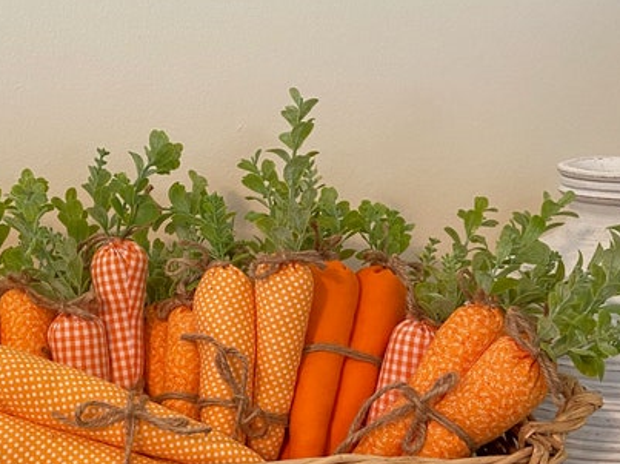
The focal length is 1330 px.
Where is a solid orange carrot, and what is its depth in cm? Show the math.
Location: (322, 358)
Opposite edges: (302, 458), (342, 261)
Size in pixels = √((342 - 302)² + (458 - 261)²) = 201 px
Real size ≈ 13.0 cm
Distance from the camera = focal length · real size / size in pixels = 1330 · 13.0 / 201 = 86.0 cm
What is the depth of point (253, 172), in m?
0.89
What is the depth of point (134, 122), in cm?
97.0
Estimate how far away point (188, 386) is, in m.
0.87
